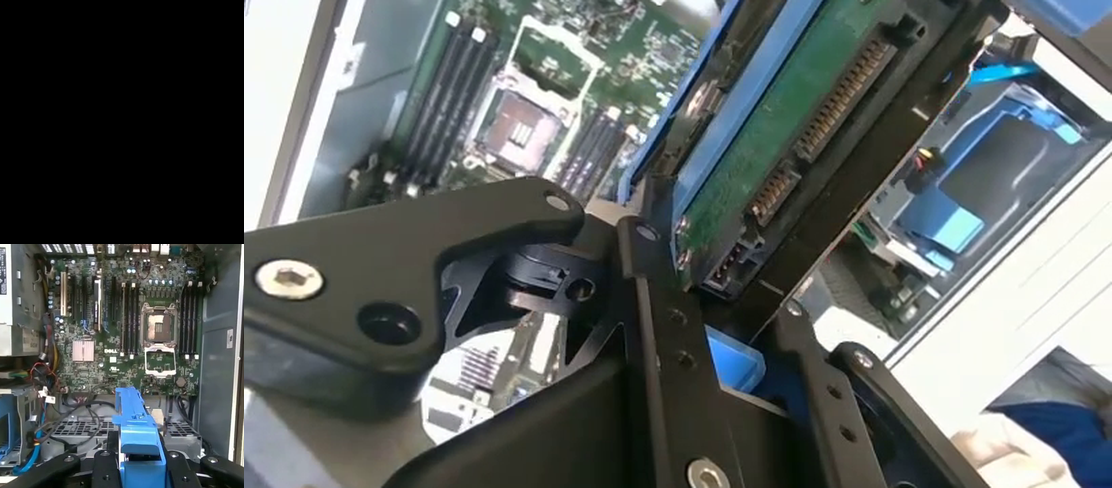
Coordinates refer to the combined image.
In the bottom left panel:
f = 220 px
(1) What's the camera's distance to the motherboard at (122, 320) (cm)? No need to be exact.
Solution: Roughly 47 centimetres.
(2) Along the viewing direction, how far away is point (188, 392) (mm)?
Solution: The camera is 492 millimetres from point (188, 392).
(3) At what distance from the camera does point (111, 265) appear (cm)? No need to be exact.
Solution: Point (111, 265) sits about 46 centimetres away.
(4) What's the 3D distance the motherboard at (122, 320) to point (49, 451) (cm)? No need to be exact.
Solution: My estimate is 30 centimetres.
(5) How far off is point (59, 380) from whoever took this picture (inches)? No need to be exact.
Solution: 18 inches from the camera.
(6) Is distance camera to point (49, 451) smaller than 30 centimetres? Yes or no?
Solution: no
